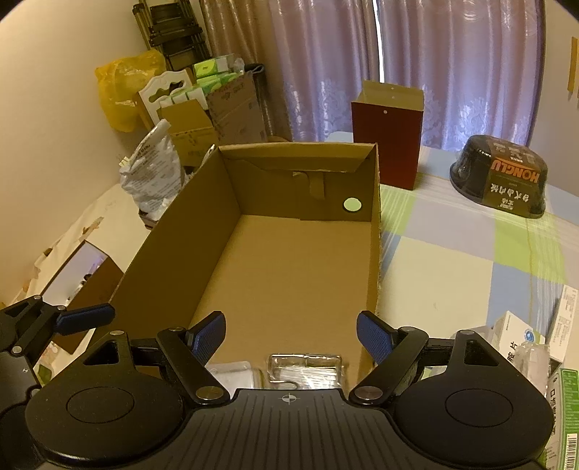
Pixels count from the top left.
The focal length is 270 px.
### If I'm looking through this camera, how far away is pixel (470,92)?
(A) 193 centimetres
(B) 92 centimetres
B

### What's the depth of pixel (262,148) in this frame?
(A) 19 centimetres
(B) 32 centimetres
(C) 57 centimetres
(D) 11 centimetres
B

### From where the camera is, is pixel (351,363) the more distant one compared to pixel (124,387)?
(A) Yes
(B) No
A

